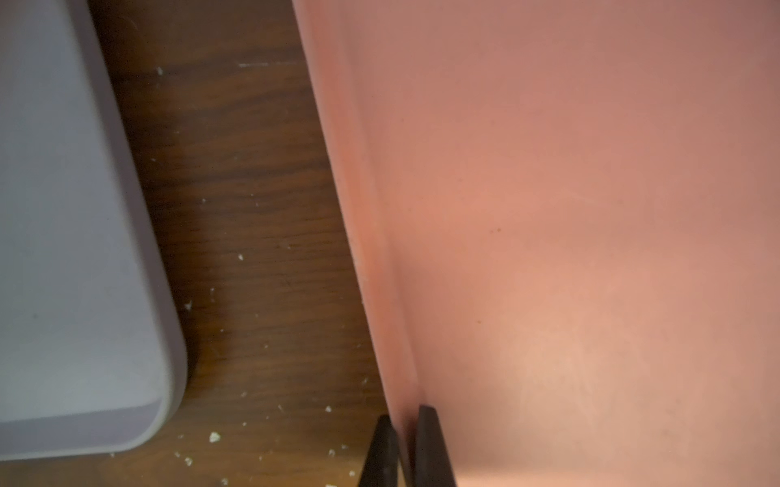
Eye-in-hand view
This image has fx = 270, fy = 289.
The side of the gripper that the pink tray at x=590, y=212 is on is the right.
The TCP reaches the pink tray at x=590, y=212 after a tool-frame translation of 6.1 cm to the right, 6.1 cm up and 1.6 cm forward.
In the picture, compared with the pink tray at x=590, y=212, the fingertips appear lower.
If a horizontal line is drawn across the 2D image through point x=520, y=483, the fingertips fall above it.
